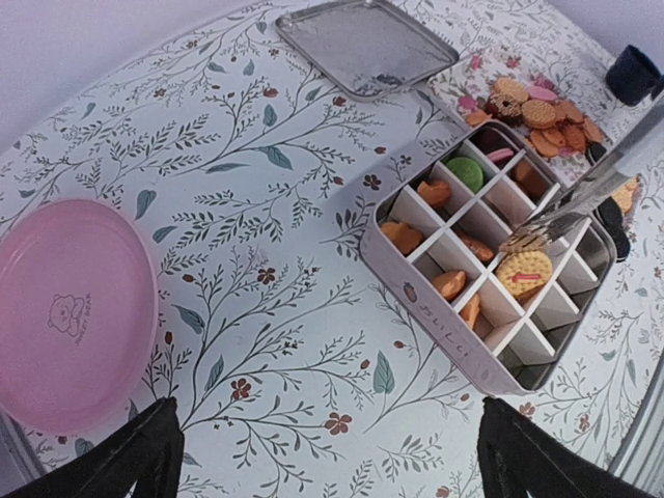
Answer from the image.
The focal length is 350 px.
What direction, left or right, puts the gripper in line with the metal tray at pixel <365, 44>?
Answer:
right
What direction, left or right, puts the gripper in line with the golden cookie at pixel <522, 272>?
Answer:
right
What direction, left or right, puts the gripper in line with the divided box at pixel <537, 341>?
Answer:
right
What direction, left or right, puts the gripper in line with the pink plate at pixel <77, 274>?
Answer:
left
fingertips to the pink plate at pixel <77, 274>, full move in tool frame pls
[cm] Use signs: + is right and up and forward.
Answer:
-21.8, -4.5, 15.3
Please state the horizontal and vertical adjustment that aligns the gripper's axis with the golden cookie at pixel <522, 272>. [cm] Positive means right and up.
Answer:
14.4, -3.4
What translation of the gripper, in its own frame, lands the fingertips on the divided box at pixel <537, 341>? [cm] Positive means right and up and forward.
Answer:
15.3, -7.4, 10.9
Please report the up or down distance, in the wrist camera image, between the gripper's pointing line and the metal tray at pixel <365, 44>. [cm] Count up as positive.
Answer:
14.5
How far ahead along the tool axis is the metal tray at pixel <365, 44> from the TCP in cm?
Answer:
40.6
